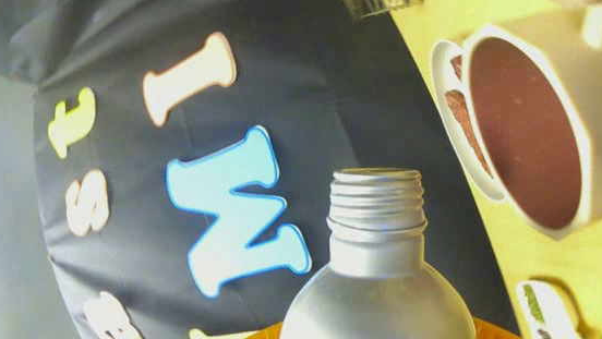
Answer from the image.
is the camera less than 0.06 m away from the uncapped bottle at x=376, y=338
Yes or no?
No.
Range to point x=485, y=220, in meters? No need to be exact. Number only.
0.52
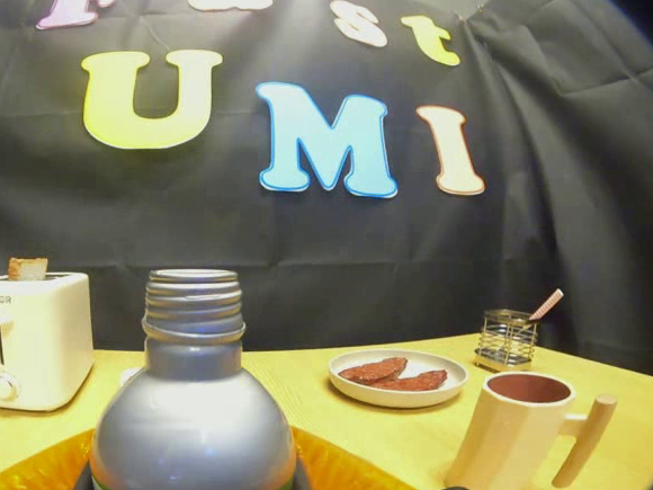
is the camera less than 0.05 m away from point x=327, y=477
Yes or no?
No.
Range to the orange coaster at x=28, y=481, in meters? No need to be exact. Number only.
0.06
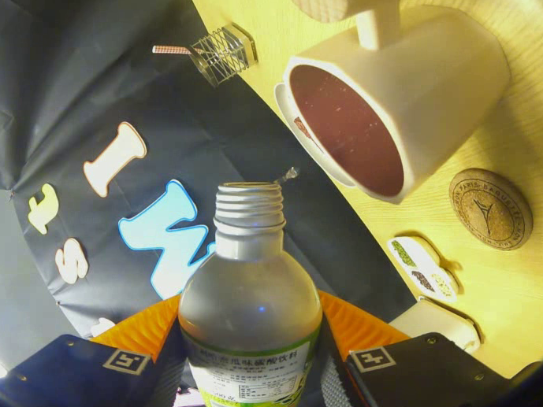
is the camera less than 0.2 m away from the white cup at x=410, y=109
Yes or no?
Yes.
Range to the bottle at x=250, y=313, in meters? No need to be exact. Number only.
0.09
